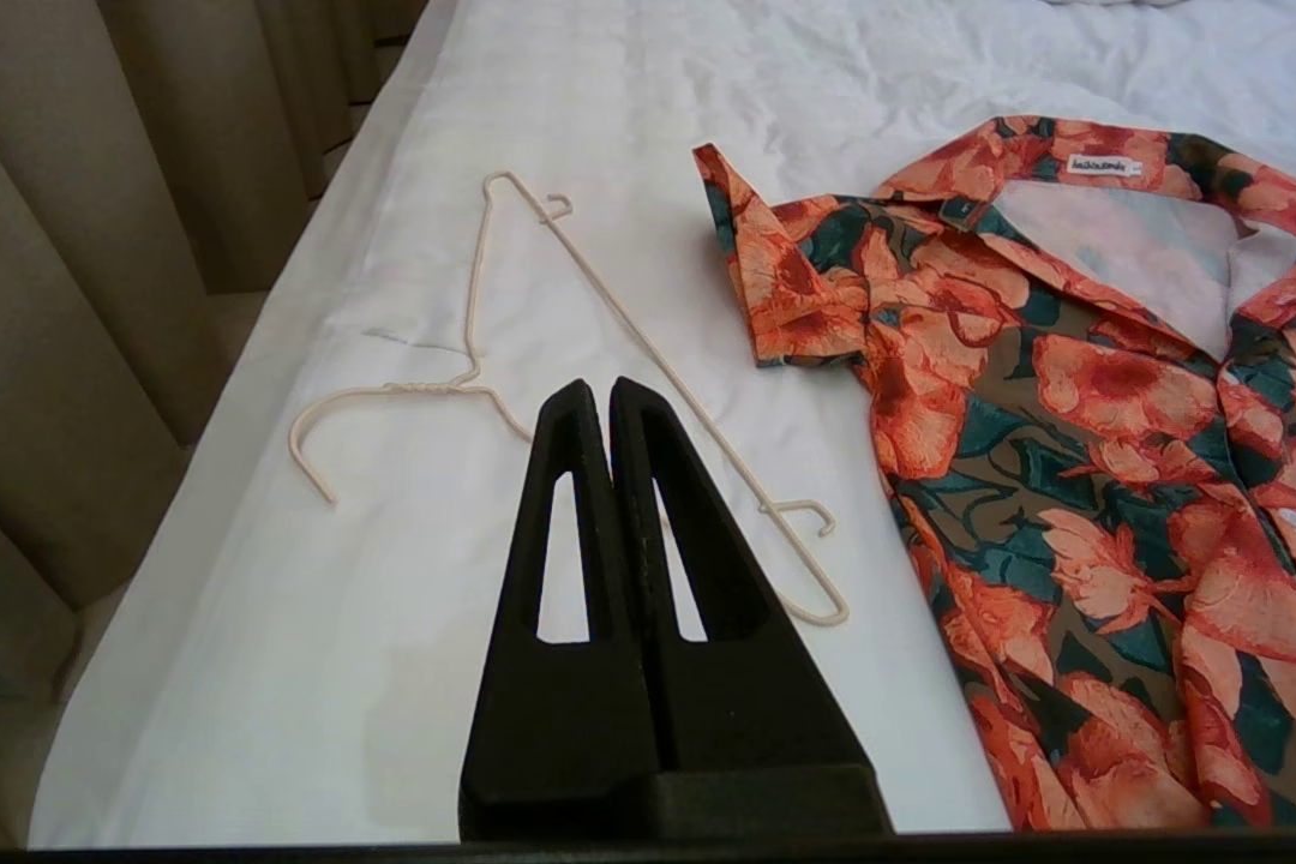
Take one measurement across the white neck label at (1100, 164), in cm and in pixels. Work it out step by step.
True size: about 6.1 cm
Edges: (1067, 163), (1141, 167)
Size in the image = sqrt((1141 - 1067)^2 + (167 - 163)^2) = 74 px
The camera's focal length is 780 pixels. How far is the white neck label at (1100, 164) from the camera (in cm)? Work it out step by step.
Depth = focal length * true size / size in the image = 780 * 6.1 / 74 = 64.3 cm
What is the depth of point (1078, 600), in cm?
37.1
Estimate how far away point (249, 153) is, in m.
1.247
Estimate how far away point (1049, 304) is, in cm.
53.0
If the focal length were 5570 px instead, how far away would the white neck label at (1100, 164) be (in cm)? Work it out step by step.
Depth = focal length * true size / size in the image = 5570 * 6.1 / 74 = 459.1 cm
